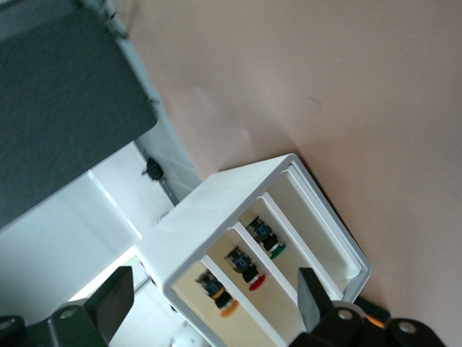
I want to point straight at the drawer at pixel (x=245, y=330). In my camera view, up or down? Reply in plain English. Down, in the image.
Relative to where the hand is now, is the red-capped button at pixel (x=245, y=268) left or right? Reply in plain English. From what I can see, right.
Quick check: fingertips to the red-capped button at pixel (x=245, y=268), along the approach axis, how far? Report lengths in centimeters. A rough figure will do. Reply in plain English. 32 cm in the pointing direction.
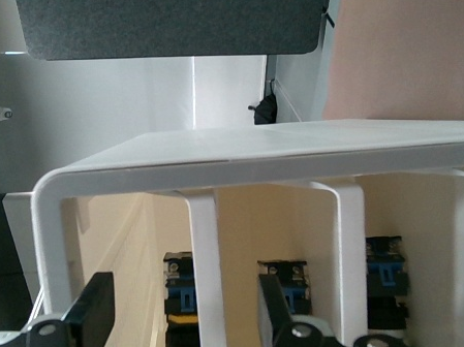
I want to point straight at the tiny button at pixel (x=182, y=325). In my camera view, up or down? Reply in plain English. Down, in the image.
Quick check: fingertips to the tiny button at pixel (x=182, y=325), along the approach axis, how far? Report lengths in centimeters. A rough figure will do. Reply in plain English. 8 cm in the pointing direction.
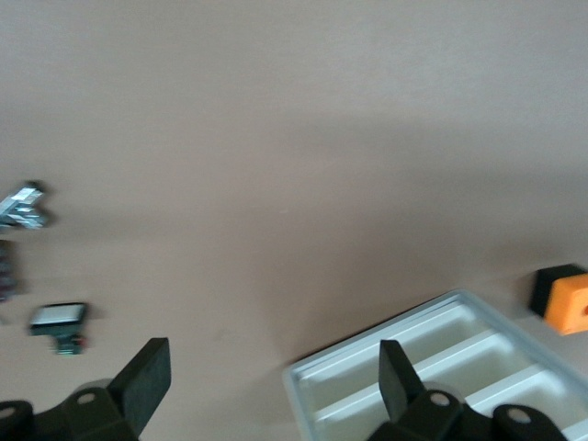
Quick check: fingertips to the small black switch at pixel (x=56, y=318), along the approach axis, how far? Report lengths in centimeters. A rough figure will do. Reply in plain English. 21 cm in the pointing direction.
